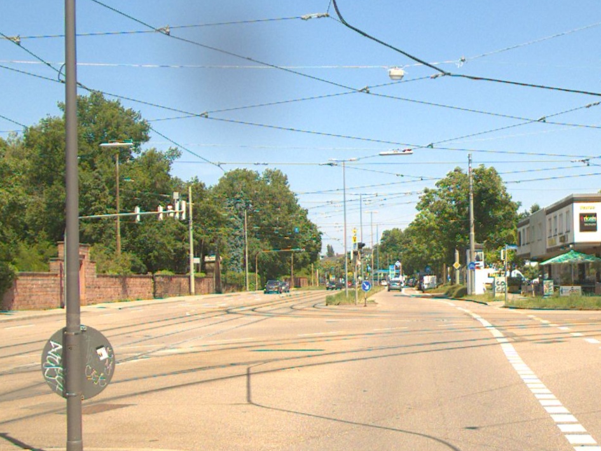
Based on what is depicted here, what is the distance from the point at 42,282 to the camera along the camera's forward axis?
61887mm

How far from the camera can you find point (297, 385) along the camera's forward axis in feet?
49.3

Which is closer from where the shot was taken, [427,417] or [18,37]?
[427,417]

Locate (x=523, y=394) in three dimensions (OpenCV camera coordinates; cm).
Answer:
(291, 211, 1318)

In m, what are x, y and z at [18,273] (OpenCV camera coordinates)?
(-15.14, 2.55, 57.61)

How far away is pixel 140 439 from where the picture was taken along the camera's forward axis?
10.3 m

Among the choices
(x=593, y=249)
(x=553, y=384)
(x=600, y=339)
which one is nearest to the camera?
(x=553, y=384)

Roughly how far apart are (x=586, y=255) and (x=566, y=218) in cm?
737

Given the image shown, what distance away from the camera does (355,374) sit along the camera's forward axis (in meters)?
16.4

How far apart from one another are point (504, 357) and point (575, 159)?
17542 millimetres

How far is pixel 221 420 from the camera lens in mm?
11338

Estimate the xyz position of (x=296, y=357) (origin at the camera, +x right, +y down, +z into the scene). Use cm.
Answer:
(-7, 247, 2019)

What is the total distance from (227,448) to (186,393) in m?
4.60

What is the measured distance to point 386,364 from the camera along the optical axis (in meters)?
18.3

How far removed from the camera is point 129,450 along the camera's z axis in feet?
31.1

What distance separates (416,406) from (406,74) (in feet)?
76.9

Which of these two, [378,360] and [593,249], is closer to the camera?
[378,360]

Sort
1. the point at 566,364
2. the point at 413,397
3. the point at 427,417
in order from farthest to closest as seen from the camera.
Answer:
1. the point at 566,364
2. the point at 413,397
3. the point at 427,417

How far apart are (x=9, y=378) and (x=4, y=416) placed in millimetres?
5339

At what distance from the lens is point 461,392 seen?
44.4 feet

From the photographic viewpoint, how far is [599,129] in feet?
199

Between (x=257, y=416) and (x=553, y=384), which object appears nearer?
(x=257, y=416)

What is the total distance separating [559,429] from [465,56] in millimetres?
25323
